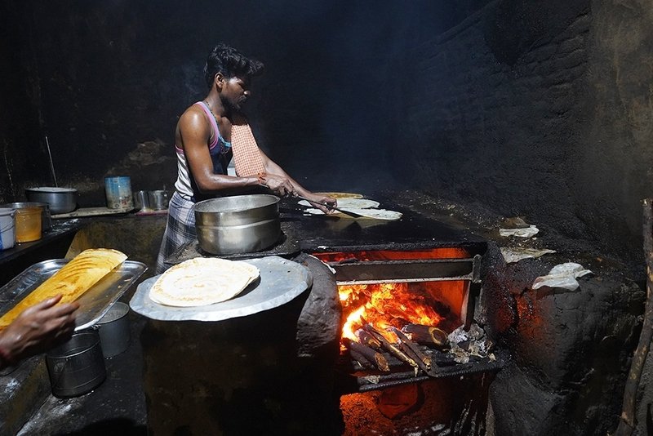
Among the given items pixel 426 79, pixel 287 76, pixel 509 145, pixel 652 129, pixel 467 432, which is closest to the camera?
pixel 652 129

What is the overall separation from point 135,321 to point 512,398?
4.49 meters

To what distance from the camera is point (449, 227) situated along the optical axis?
122 inches

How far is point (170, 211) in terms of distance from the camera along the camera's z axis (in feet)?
9.89

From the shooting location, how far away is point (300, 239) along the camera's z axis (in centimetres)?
270

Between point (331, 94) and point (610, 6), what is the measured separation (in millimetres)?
5175

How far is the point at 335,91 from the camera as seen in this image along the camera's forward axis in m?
7.06

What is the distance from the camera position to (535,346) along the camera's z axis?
7.32 ft

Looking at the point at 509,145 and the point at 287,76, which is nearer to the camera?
the point at 509,145

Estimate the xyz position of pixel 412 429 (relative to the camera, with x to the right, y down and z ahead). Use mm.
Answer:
(750, 1837, 2982)

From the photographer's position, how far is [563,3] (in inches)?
107

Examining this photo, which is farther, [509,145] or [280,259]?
[509,145]

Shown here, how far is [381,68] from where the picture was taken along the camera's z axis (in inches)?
279

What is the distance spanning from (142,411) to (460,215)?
11.7ft

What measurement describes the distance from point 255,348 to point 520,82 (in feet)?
10.8

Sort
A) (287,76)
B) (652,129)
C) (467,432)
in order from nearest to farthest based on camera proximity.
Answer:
(652,129) < (467,432) < (287,76)

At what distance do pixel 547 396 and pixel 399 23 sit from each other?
20.9 feet

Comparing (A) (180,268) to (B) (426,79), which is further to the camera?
(B) (426,79)

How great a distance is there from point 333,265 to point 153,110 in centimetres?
496

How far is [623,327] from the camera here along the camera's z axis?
212 cm

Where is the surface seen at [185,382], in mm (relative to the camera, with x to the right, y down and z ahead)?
(-791, 924, 1926)

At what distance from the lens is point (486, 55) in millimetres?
3721

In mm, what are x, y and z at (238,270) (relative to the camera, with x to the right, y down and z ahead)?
(-424, 254, 1656)
